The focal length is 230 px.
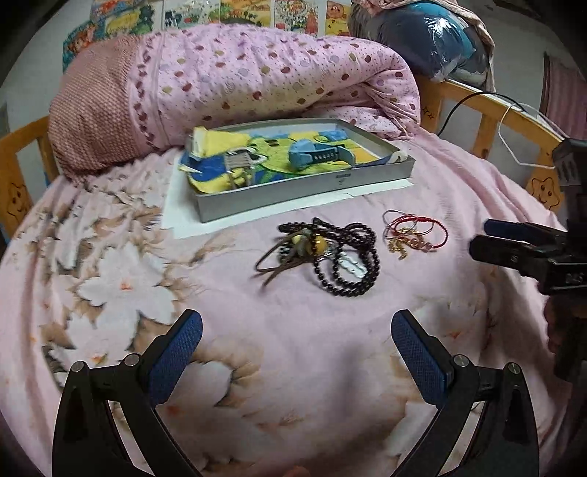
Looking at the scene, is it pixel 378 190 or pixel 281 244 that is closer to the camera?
pixel 281 244

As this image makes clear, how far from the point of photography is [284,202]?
10.69 inches

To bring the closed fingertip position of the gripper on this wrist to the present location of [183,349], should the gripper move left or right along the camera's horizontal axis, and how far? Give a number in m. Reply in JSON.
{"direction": "left", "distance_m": 0.050}

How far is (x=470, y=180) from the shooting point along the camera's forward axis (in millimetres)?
328

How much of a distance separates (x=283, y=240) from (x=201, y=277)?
0.265ft

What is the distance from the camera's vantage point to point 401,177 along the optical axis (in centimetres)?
33.6

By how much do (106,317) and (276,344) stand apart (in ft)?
0.49

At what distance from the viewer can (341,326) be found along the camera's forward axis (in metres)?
0.16

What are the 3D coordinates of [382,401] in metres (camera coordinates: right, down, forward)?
(0.057, 0.100, 0.113)

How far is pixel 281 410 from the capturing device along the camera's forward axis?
0.11 metres

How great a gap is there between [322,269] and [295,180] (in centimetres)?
11.3

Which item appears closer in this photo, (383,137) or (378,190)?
(378,190)

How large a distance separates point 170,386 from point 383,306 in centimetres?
16.0

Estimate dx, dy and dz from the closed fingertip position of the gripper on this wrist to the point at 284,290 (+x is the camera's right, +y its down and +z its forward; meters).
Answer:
(-0.008, -0.001, 0.048)

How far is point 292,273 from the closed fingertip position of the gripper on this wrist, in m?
0.06

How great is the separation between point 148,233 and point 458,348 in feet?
1.05

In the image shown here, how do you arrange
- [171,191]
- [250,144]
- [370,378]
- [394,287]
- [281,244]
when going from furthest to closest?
[250,144]
[171,191]
[281,244]
[394,287]
[370,378]

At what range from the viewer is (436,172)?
0.35 meters

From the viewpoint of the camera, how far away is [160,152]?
0.39 meters

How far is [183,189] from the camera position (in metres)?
0.29

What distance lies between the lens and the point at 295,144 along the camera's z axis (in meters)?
0.30

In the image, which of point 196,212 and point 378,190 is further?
point 378,190

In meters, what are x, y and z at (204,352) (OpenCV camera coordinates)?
(-0.062, 0.071, 0.133)

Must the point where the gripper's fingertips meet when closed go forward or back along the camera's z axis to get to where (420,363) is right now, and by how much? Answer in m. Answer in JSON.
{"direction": "back", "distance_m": 0.058}

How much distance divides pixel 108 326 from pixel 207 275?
0.10m

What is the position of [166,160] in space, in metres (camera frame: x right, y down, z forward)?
(-0.245, -0.166, 0.357)

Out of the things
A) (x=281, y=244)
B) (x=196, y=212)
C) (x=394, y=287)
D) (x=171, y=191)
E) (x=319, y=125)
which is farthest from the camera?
(x=319, y=125)
